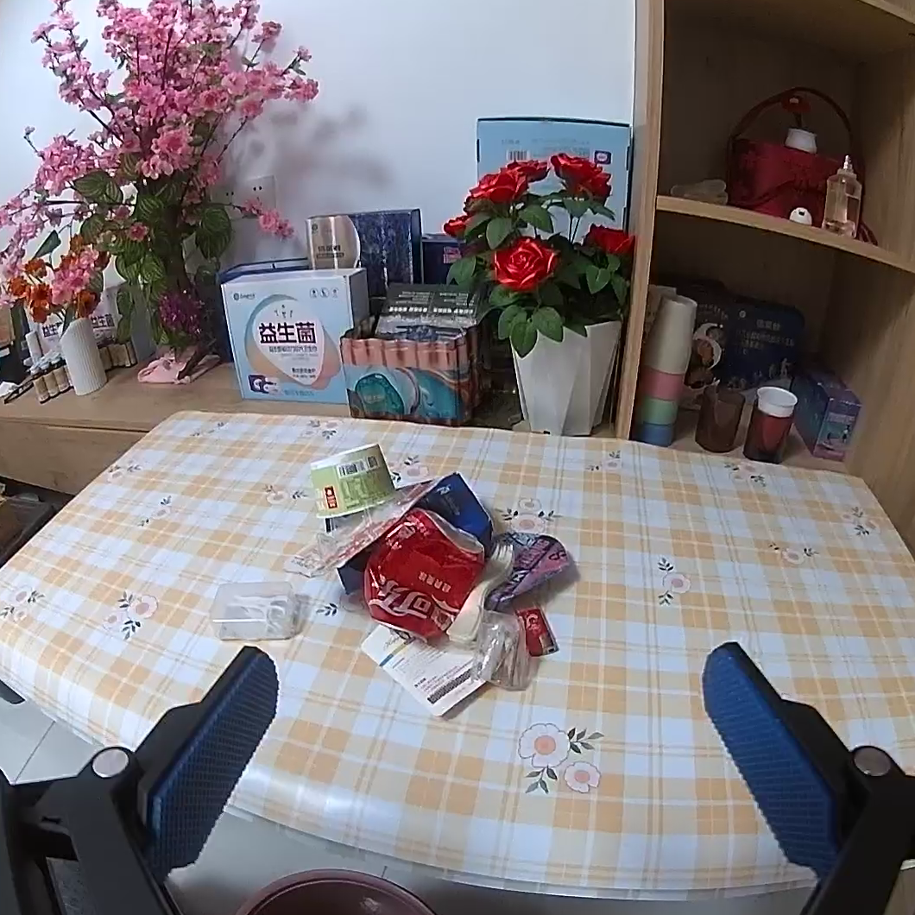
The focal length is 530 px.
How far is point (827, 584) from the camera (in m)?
0.51
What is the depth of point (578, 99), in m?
0.76
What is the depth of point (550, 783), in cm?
34.4
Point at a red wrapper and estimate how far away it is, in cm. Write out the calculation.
Pixel: (426, 564)
Edges: (390, 626), (450, 526)
Size in the image = √((450 - 390)² + (626 - 526)²) = 117 px
Actual size ≈ 9.1 cm
Distance = focal length × actual size / size in the image = 530 × 9.1 / 117 = 41.2 cm
